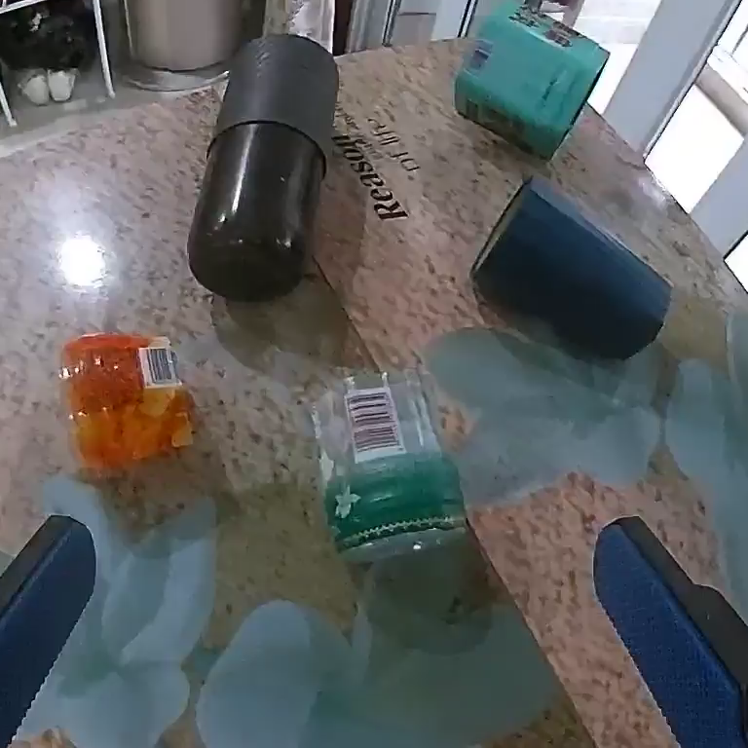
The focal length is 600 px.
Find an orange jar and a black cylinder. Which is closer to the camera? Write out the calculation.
Orange jar: pixel (125, 395), depth ~ 25.2 cm
Black cylinder: pixel (249, 238), depth ~ 30.2 cm
Depths: 25.2 < 30.2
Closer to the camera: orange jar
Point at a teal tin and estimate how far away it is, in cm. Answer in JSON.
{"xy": [525, 79], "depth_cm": 38.6}
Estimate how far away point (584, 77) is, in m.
0.370
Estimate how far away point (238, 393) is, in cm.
32.4
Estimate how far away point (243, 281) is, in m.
0.321
